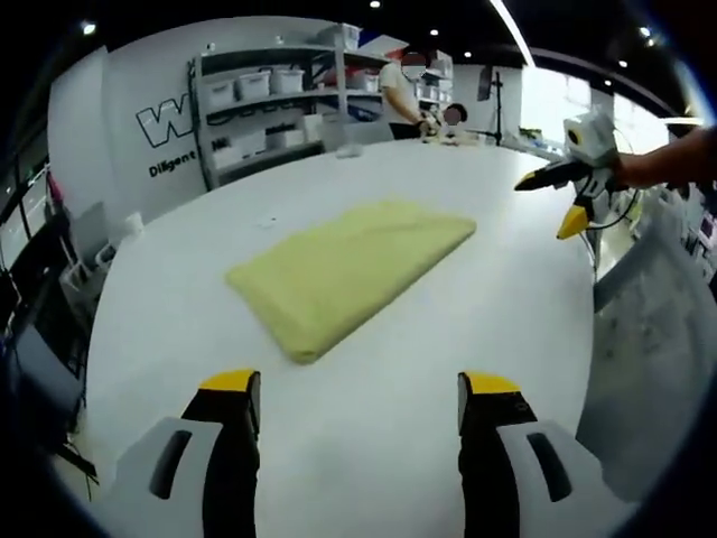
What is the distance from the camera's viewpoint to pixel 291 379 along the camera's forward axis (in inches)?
7.58

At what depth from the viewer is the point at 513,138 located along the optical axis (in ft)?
8.14

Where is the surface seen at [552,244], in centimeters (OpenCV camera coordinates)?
(35.5, -4.5, 34.1)

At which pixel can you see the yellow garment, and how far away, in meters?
(347, 269), 0.312 meters

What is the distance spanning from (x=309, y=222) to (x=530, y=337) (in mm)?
411

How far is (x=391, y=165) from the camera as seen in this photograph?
816 millimetres

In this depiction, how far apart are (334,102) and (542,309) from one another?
3339mm

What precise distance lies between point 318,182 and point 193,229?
1.286 feet

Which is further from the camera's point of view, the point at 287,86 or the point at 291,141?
the point at 291,141

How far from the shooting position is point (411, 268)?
0.30 metres

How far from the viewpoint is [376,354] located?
211mm

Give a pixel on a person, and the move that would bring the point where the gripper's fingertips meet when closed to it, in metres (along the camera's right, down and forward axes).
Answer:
(400, 95), offset (0.269, -1.293, 1.245)

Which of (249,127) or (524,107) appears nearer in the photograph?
(249,127)

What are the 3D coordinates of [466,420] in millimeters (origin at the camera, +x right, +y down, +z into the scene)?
(43, 63, 78)

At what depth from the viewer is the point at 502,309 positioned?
23.9cm

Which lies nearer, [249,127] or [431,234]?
[431,234]

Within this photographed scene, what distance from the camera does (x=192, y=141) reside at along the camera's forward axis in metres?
1.70

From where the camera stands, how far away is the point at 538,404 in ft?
0.47

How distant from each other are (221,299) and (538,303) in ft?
1.36
